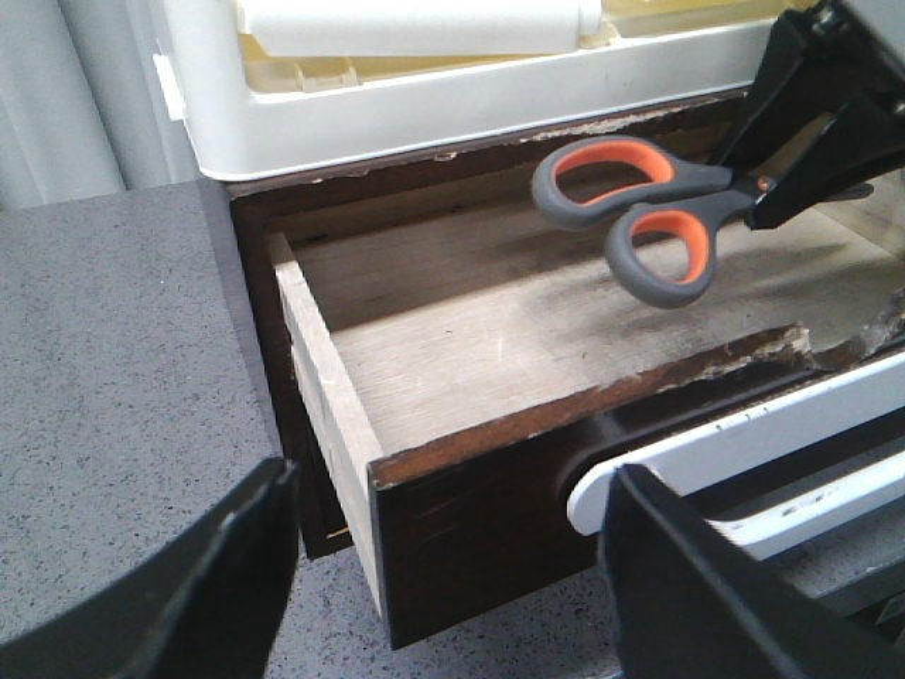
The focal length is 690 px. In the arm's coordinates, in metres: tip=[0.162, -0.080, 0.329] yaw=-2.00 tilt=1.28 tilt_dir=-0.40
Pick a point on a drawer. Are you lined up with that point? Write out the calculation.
Drawer: at (475, 361)
Spot straight below the gripper: below the picture
Offset right in the picture: about 0.007 m
Offset up in the picture: about 0.150 m
Picture right, in the arm's axes = (cos(yaw), sin(yaw)) = (cos(-2.00), sin(-2.00)) = (-0.416, -0.909)
Picture up, in the arm's axes = (-sin(yaw), cos(yaw)) = (0.909, -0.416)
Move = offset right * picture right + offset up * picture up = 0.007 * (-0.416, -0.909) + 0.150 * (0.909, -0.416) = (0.133, -0.069) m
Goal = tip + move = (0.162, -0.080) + (0.133, -0.069) = (0.295, -0.149) m
Distance to move = sqrt(0.133^2 + (-0.069)^2) = 0.150 m
Lined up (within 0.02 m)? 0.150 >= 0.02, so no
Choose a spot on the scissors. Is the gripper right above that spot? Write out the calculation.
Scissors: at (686, 201)
Spot straight below the gripper: below the picture
Offset right in the picture: about 0.087 m
Offset up in the picture: about 0.162 m
Picture right, in the arm's axes = (cos(yaw), sin(yaw)) = (cos(-2.00), sin(-2.00)) = (-0.416, -0.909)
Picture up, in the arm's axes = (-sin(yaw), cos(yaw)) = (0.909, -0.416)
Move = offset right * picture right + offset up * picture up = 0.087 * (-0.416, -0.909) + 0.162 * (0.909, -0.416) = (0.111, -0.146) m
Goal = tip + move = (0.162, -0.080) + (0.111, -0.146) = (0.273, -0.226) m
Distance to move = sqrt(0.111^2 + (-0.146)^2) = 0.183 m
Lined up (within 0.02 m)? 0.183 >= 0.02, so no
